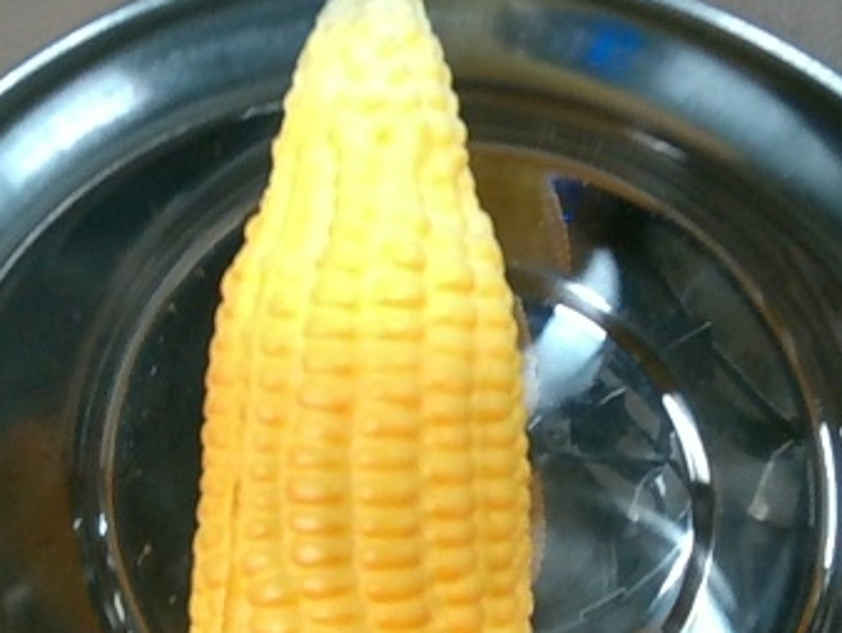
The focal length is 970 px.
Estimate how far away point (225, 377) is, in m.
0.125
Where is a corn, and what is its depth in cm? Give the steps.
Position in the image: (364, 514)
Endpoints: (202, 475), (531, 485)
Apparent size = sqrt((531 - 202)^2 + (485 - 475)^2) = 329 px
True size: about 4.4 cm
Distance from the camera = focal length * true size / apparent size = 970 * 4.4 / 329 = 13.0 cm
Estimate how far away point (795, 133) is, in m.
0.150
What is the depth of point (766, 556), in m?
0.231
